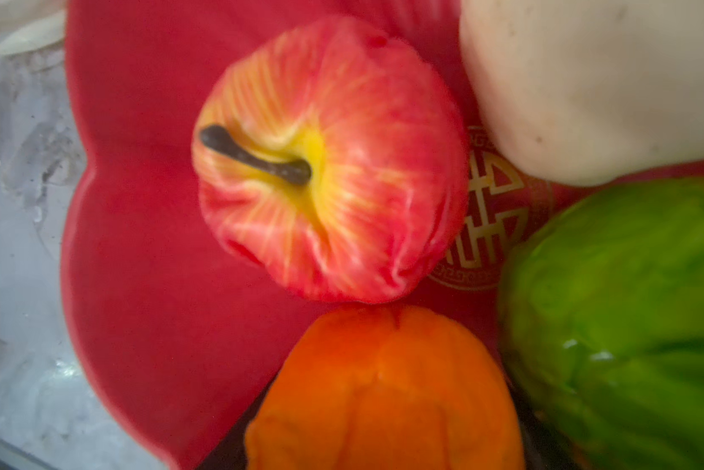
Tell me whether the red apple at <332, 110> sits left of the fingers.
yes
